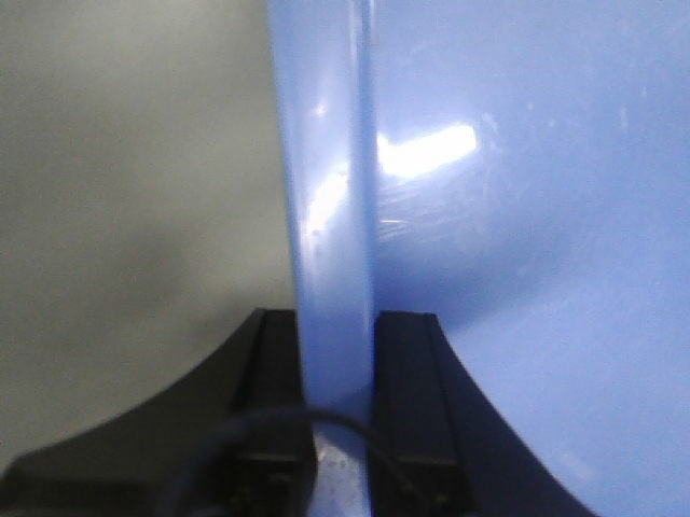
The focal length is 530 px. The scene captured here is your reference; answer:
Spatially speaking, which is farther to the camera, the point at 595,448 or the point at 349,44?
the point at 595,448

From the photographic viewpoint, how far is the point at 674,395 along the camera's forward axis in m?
0.16

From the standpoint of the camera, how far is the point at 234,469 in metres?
0.07

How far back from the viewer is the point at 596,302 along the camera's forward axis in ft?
0.49

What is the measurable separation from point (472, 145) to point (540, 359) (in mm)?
66

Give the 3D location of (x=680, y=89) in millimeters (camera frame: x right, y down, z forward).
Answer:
(89, -37, 137)

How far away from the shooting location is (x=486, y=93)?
0.13 m

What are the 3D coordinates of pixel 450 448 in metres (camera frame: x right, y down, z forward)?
(0.015, 0.028, 0.070)

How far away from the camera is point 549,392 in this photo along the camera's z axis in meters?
0.15

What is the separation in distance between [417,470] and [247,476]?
2.4 cm

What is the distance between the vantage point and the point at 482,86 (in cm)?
13.0

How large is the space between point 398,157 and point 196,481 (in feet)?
0.30

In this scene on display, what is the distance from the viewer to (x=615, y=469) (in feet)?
0.53

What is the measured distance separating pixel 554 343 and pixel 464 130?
6.7 cm

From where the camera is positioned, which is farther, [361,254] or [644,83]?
[644,83]

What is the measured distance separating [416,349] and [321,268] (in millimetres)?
24

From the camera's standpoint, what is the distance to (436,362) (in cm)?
9.2

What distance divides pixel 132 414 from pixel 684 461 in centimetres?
16.1

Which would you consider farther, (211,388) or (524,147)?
(524,147)

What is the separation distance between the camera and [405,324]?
104 millimetres

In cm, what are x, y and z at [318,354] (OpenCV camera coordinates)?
(-0.2, 2.0, 8.8)
